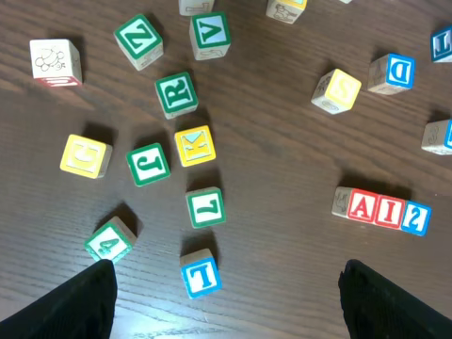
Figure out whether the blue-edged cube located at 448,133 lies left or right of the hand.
The answer is right.
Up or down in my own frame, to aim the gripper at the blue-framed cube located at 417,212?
You'd move down.
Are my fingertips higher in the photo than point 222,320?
Yes.
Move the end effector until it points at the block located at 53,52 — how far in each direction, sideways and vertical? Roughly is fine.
That's 0.14 m left and 0.05 m up.
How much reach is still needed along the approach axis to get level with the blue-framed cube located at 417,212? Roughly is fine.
Looks like 0.18 m.
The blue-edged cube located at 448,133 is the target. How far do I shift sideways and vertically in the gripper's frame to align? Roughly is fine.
It's 0.23 m right and 0.03 m down.
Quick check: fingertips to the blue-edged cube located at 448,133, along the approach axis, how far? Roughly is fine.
0.22 m.
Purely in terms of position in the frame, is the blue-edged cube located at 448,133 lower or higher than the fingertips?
In the frame, the blue-edged cube located at 448,133 appears higher than the fingertips.
